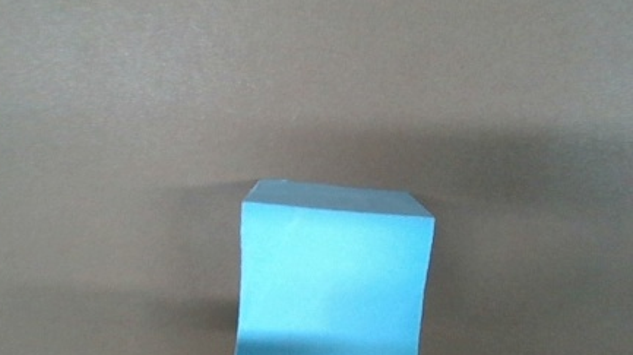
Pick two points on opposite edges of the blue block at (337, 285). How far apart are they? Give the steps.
Physical span: about 5.7 cm
Edge pixels: (241, 276), (423, 294)
Span in the image = sqrt((423 - 241)^2 + (294 - 276)^2) = 183 px
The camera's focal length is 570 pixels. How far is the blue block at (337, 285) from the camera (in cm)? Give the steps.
Depth = focal length * physical span / span in the image = 570 * 5.7 / 183 = 17.8 cm
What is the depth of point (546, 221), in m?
0.231
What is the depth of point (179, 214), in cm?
23.7
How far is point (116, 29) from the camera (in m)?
0.227
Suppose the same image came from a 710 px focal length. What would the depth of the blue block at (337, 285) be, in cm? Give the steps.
Depth = focal length * physical span / span in the image = 710 * 5.7 / 183 = 22.1 cm
